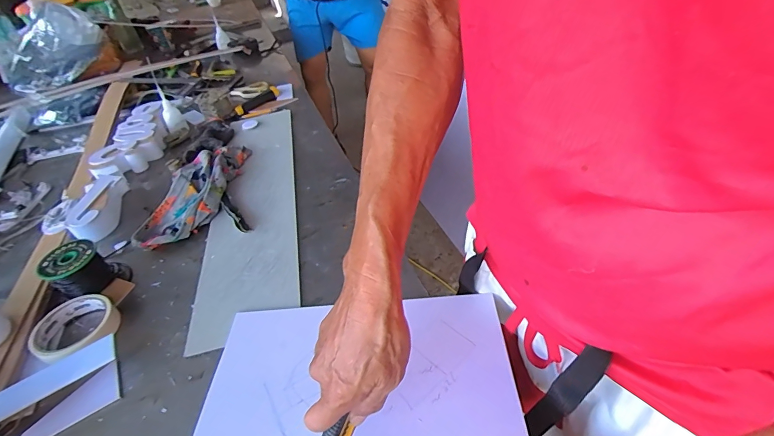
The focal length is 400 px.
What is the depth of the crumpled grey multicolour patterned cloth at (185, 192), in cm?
68.0
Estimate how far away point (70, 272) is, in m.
0.508
